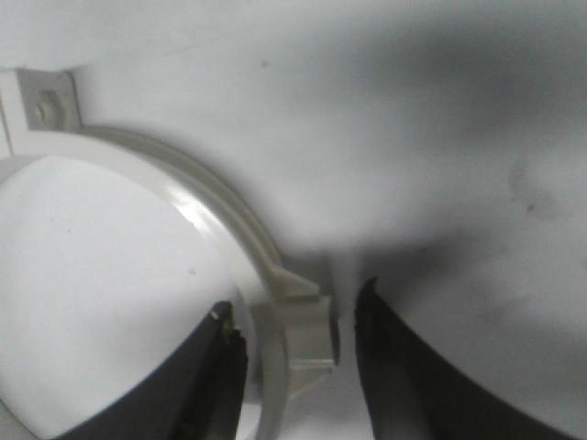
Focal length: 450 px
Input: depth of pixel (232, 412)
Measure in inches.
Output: 4.1 in
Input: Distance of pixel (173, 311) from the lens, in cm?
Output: 13.9 cm
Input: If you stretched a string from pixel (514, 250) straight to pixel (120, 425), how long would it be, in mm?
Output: 100 mm
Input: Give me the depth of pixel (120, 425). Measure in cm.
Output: 6.6 cm
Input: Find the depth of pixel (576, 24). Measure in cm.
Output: 10.6 cm
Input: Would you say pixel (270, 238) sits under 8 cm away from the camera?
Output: no
